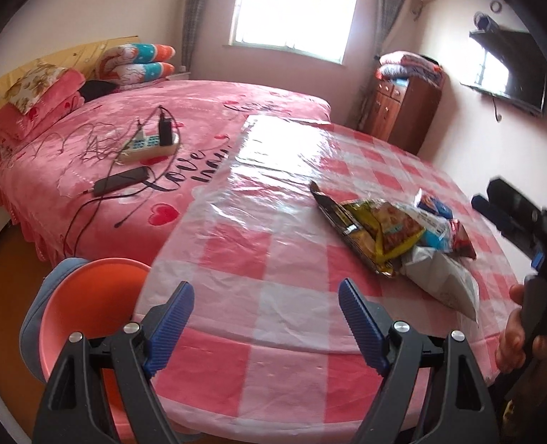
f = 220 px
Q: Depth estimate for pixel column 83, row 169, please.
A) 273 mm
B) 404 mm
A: B
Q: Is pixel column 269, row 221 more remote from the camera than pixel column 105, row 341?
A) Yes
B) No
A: A
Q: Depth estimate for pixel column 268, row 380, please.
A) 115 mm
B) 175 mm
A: A
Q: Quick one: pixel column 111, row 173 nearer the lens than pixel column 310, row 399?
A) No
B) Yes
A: A
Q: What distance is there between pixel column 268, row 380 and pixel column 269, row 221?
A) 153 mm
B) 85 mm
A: A
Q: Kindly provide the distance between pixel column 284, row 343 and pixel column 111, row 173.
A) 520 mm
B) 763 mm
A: A
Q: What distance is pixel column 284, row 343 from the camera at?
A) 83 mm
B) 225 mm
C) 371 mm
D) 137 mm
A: D
